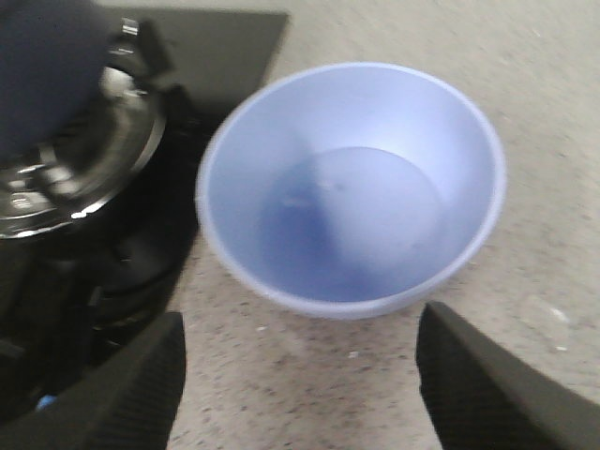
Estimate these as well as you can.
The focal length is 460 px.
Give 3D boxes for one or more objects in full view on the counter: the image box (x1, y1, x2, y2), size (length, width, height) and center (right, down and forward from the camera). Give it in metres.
blue plastic bowl: [197, 63, 505, 319], [0.144, 0.143, 0.074], [0.026, -0.010, 0.257] m

